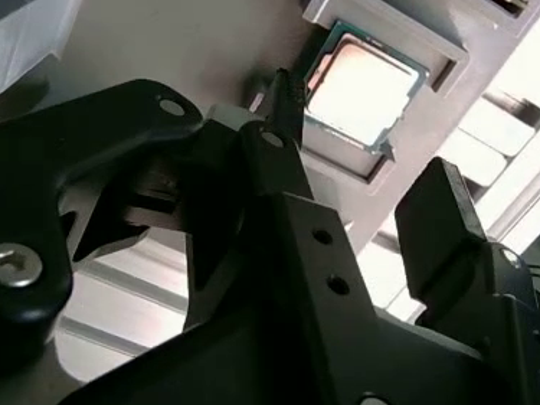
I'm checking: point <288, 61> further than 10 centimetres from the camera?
Yes
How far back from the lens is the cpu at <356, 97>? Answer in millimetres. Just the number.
197
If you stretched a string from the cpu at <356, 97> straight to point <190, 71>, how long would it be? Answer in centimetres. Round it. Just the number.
6
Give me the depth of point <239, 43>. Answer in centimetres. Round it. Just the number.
20
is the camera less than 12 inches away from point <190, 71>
Yes
